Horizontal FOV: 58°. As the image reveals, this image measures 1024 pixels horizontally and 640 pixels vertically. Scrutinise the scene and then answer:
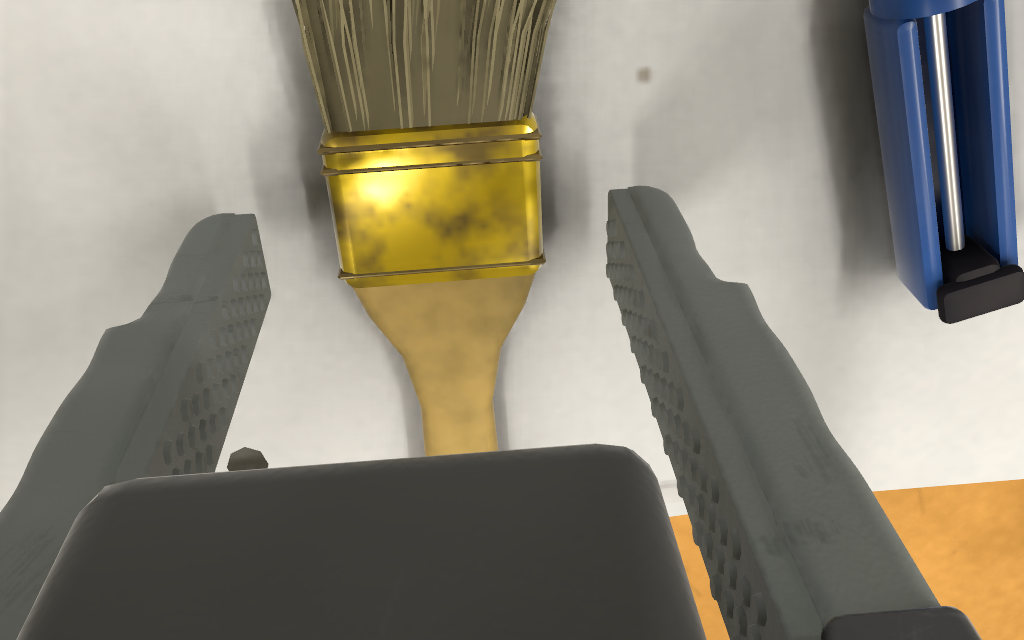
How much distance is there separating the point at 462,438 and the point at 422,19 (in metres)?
0.088

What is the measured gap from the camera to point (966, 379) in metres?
0.213

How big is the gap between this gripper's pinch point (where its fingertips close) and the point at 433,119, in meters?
0.022

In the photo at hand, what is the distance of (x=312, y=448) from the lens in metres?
0.210

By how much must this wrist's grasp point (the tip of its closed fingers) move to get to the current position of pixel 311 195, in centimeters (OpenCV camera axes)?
(-2.5, -1.0, 1.2)

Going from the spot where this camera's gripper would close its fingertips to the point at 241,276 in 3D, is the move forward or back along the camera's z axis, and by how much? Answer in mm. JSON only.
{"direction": "back", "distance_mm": 19}

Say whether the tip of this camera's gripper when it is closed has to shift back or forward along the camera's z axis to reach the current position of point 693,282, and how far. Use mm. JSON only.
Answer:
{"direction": "back", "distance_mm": 36}

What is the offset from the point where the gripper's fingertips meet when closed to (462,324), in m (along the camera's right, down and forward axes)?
(0.004, 0.015, 0.017)

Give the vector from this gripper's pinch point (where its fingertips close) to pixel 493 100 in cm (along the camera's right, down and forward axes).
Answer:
(1.0, -2.4, -0.6)

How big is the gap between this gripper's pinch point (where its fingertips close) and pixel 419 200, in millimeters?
9

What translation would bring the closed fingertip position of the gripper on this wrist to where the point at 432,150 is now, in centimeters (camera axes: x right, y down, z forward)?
(0.0, -1.6, -0.3)

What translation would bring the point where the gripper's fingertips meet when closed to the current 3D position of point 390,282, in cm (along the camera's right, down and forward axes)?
(-1.0, 0.7, 1.0)

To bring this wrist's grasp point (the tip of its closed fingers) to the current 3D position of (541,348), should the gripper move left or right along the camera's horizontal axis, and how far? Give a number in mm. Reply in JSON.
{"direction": "right", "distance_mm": 20}

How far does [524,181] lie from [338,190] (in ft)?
0.110

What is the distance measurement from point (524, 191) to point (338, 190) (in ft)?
0.110

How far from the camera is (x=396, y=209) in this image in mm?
170

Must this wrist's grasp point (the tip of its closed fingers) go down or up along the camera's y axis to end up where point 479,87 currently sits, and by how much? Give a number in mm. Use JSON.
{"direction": "up", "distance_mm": 26}

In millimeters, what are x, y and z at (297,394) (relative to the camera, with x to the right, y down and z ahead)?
(-47, 16, 202)

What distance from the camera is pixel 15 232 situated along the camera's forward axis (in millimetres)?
179

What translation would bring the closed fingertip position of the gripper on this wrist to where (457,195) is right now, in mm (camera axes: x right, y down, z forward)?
(4, -9, 2)
